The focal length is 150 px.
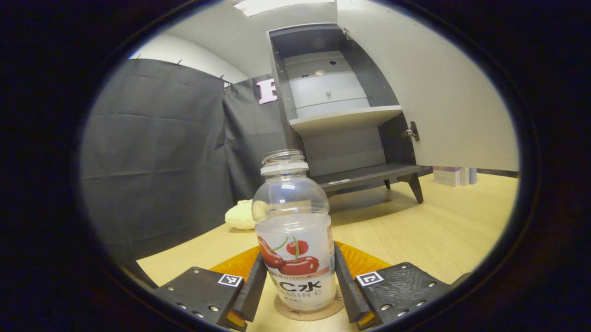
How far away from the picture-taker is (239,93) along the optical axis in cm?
116.7

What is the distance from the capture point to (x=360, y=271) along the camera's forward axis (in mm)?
76

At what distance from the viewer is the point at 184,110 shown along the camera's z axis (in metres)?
0.765

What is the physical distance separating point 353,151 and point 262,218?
557 millimetres

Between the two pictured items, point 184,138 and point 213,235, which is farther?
point 184,138

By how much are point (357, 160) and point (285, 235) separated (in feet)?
1.856

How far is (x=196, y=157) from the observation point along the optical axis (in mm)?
819

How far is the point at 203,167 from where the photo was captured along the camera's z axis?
0.851 meters

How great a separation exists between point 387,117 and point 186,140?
1.089 meters

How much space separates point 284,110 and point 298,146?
132 millimetres

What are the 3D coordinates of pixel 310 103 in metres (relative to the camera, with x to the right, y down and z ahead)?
(0.067, -0.341, 0.621)

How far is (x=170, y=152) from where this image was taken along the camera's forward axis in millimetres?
653

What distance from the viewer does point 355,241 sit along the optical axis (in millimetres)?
267

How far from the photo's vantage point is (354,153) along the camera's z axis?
1.897 feet

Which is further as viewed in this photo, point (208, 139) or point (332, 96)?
point (208, 139)

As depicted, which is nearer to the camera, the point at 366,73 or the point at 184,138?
the point at 366,73

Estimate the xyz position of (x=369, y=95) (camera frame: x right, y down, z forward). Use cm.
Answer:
(33.5, -37.6, 53.6)

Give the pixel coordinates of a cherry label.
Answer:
(295,240)
